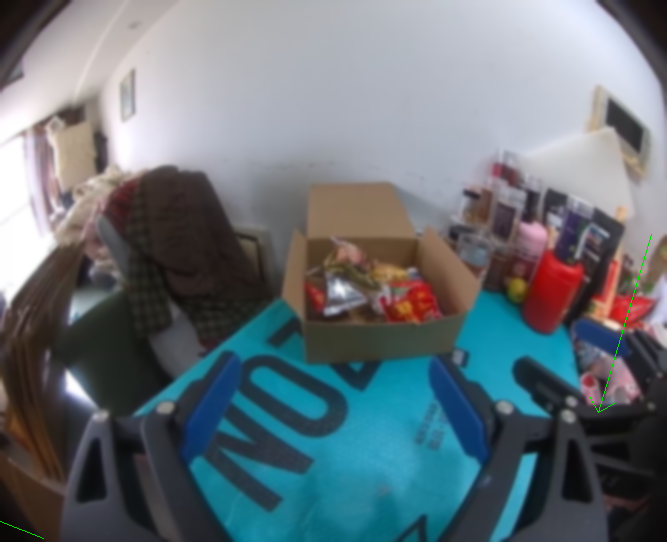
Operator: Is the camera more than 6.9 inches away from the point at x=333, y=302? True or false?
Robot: true
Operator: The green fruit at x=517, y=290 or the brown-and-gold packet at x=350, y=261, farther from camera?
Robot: the green fruit
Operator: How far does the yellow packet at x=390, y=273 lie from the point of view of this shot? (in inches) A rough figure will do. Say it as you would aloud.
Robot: seventeen inches
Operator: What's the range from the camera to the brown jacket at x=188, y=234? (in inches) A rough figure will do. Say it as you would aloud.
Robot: twenty-nine inches
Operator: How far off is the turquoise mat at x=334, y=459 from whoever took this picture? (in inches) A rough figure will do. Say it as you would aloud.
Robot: ten inches
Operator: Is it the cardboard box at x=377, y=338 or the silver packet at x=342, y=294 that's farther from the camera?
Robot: the silver packet
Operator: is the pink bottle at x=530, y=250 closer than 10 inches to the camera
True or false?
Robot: false
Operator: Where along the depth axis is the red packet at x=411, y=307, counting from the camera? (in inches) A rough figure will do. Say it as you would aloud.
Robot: fifteen inches
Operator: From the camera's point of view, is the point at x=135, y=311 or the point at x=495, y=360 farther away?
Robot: the point at x=135, y=311
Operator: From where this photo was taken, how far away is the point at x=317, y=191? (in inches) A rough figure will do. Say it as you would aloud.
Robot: twenty-five inches
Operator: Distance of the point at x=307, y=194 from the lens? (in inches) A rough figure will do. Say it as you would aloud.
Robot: thirty-two inches
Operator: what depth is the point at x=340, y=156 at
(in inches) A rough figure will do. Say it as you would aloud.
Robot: twenty-seven inches
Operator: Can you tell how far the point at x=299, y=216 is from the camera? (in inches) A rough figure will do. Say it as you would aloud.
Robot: thirty-five inches
